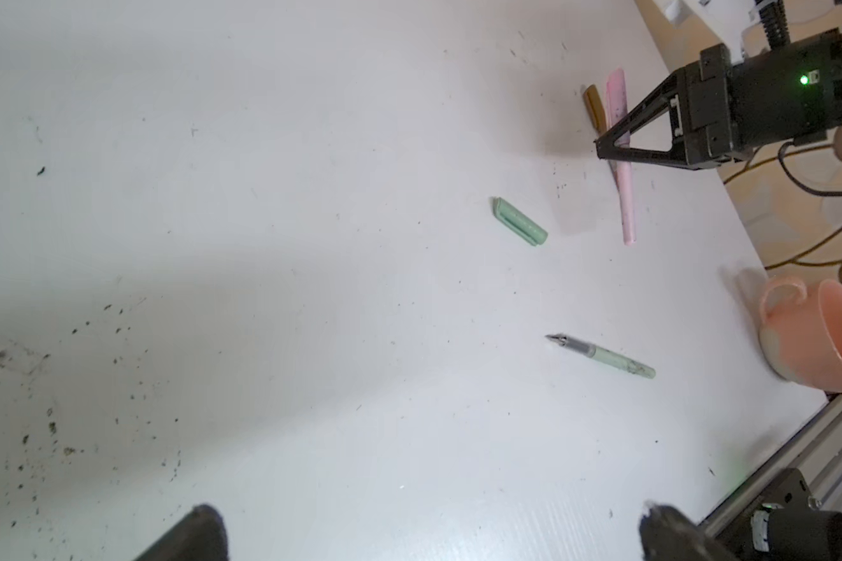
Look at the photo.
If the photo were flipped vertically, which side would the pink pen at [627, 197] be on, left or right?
Right
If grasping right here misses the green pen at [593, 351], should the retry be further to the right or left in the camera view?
Right
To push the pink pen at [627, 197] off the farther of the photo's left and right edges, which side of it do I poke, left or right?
Right
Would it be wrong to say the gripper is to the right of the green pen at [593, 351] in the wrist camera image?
Yes
